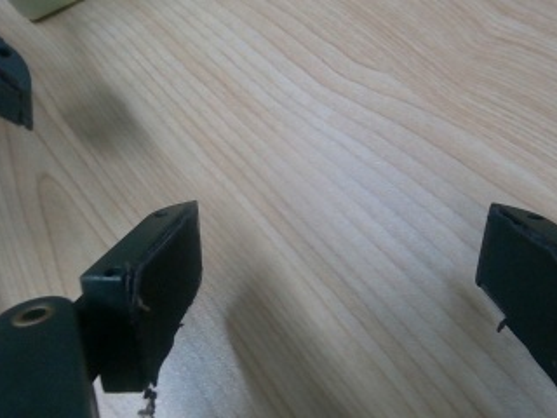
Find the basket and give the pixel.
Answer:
(42, 7)

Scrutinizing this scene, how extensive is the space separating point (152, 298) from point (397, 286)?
0.232 feet

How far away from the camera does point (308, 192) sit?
0.425ft

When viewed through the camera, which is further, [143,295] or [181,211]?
[181,211]

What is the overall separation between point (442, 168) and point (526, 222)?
2.10 inches

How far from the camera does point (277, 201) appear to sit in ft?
0.425

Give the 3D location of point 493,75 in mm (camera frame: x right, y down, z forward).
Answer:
(84, -52, 143)

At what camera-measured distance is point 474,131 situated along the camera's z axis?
13.2cm

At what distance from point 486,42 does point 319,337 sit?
13.7 centimetres

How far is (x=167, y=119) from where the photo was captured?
0.156 meters

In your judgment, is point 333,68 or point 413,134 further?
point 333,68

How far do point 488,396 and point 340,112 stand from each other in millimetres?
104

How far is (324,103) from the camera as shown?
0.148 meters

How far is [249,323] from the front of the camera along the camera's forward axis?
111 mm

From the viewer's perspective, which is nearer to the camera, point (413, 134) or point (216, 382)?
point (216, 382)

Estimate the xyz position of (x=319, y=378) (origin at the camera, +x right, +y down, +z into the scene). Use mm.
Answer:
(11, 46, 101)

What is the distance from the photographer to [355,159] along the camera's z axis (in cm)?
13.3

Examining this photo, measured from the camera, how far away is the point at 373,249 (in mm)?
116
